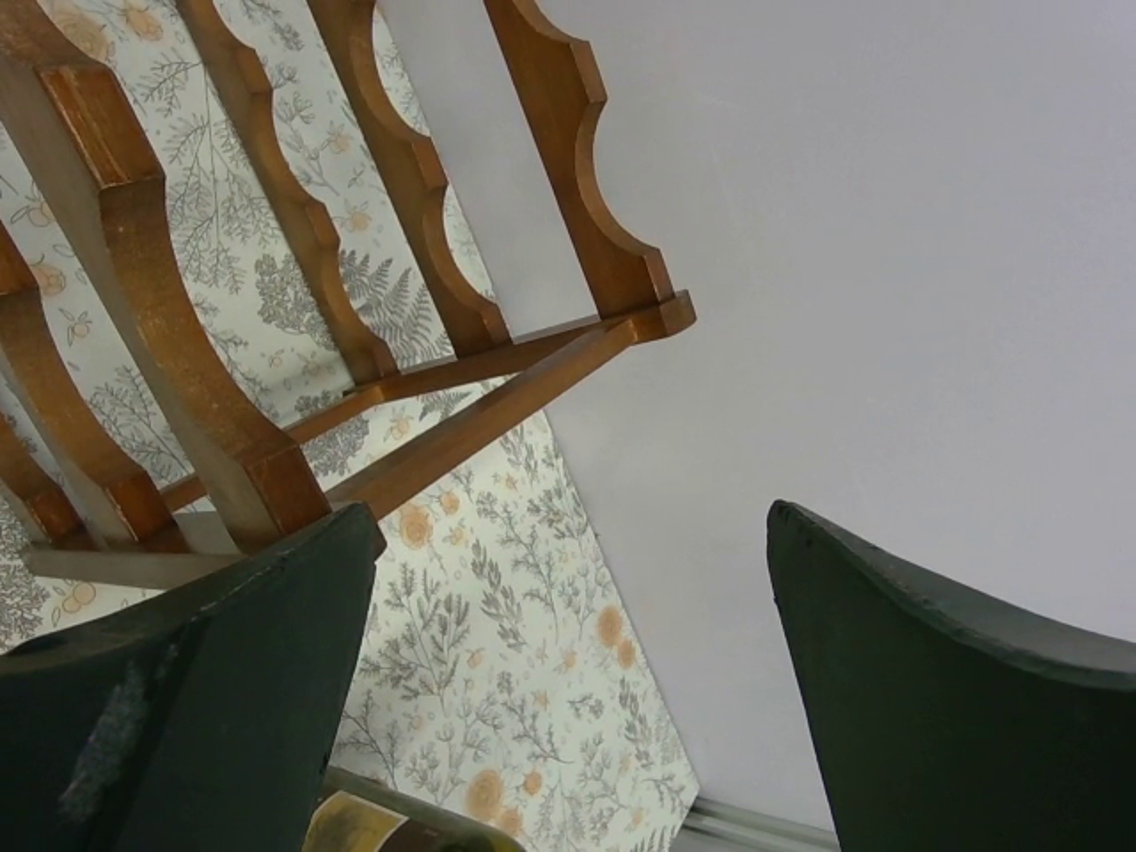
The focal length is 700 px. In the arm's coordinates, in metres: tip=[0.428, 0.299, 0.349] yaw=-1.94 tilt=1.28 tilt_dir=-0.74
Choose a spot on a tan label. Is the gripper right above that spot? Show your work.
Tan label: at (348, 824)
Where the gripper would land: (80, 573)
Gap right in the picture ≈ 0.097 m
Gap up in the picture ≈ -0.121 m
Picture right, in the arm's axes = (cos(yaw), sin(yaw)) = (cos(-1.94), sin(-1.94)) = (-0.361, -0.933)
Picture up, in the arm's axes = (-sin(yaw), cos(yaw)) = (0.933, -0.361)
Move = gap right * picture right + gap up * picture up = 0.097 * (-0.361, -0.933) + (-0.121) * (0.933, -0.361) = (-0.148, -0.047) m
Target = tip + move = (0.428, 0.299) + (-0.148, -0.047) = (0.280, 0.252) m
Length of the move = sqrt((-0.148)^2 + (-0.047)^2) = 0.155 m
Lined up (within 0.02 m)? 0.155 >= 0.02, so no
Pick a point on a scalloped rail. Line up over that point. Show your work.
Scalloped rail: at (412, 173)
Where the gripper would land: (80, 573)
Gap right in the picture ≈ 0.085 m
Gap up in the picture ≈ 0.210 m
Picture right, in the arm's axes = (cos(yaw), sin(yaw)) = (cos(-1.94), sin(-1.94)) = (-0.361, -0.933)
Picture up, in the arm's axes = (-sin(yaw), cos(yaw)) = (0.933, -0.361)
Move = gap right * picture right + gap up * picture up = 0.085 * (-0.361, -0.933) + 0.210 * (0.933, -0.361) = (0.165, -0.155) m
Target = tip + move = (0.428, 0.299) + (0.165, -0.155) = (0.593, 0.144) m
Length of the move = sqrt(0.165^2 + (-0.155)^2) = 0.226 m
Already lined up (within 0.02 m)? 0.226 >= 0.02, so no
